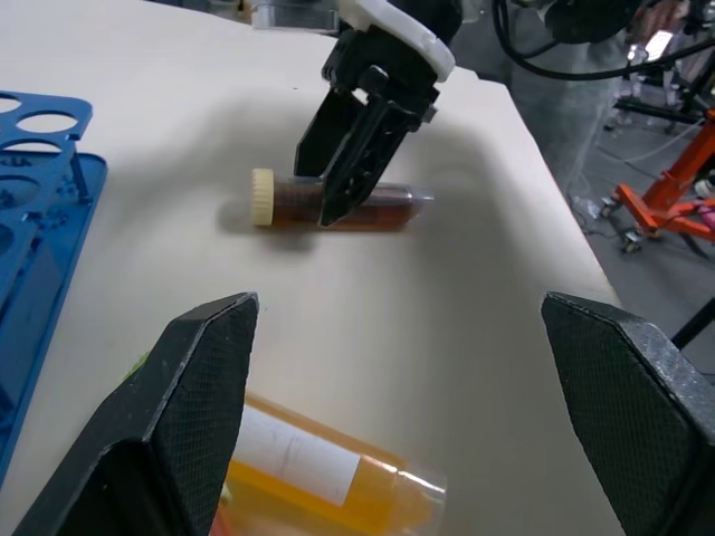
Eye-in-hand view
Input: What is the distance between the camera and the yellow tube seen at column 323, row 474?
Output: Somewhere near 14.3 centimetres.
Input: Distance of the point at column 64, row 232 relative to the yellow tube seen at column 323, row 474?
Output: Looks like 18.8 centimetres.
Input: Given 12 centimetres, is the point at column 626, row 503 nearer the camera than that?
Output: Yes
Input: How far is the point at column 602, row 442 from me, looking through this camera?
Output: Somewhere near 7.6 centimetres.
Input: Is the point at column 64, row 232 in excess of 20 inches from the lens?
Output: No
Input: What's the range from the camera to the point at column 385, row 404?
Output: It's roughly 18.9 centimetres from the lens.
